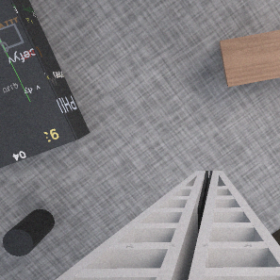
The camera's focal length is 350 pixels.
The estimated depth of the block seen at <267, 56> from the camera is 19.6 centimeters.
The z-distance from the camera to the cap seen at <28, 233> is 25.4 centimeters.
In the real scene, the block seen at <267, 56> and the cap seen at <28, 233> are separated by 18.8 centimeters, point to point.
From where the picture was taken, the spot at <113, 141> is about 26.2 centimeters away.
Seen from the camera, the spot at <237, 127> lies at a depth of 24.2 centimeters.
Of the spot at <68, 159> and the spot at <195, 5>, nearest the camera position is the spot at <195, 5>.
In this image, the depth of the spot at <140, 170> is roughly 26.3 centimeters.
